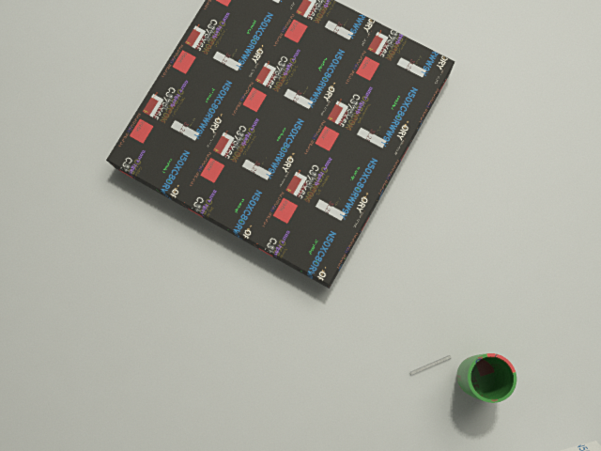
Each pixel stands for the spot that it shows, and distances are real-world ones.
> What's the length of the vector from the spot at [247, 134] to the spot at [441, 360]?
22.3cm.
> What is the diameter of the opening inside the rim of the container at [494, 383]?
2.9cm.
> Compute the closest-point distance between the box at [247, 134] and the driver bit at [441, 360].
8.6cm.
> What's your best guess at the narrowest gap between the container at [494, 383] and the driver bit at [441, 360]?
0.8cm.
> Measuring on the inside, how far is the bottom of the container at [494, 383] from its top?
5.3cm.
